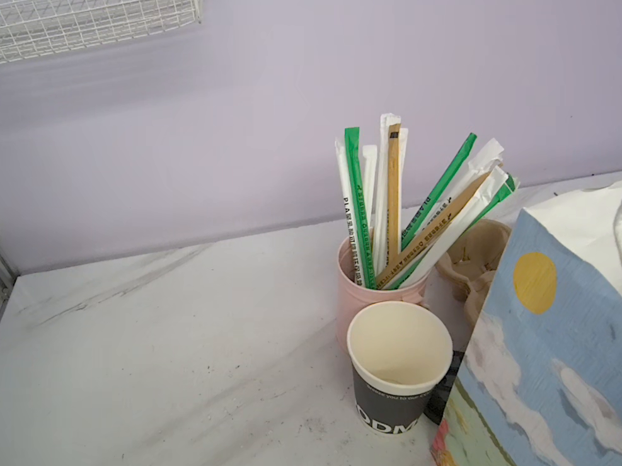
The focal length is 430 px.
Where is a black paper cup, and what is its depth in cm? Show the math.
Position in the image: (397, 340)
Endpoints: (393, 302), (411, 427)
Size in the image = √((411 - 393)² + (427 - 302)²) = 126 px
Physical size ≈ 11.1 cm
Distance = focal length × physical size / size in the image = 430 × 11.1 / 126 = 37.9 cm
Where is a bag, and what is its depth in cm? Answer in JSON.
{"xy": [595, 437], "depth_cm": 20.2}
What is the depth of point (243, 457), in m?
0.433
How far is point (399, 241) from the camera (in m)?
0.446
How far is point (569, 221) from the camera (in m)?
0.223
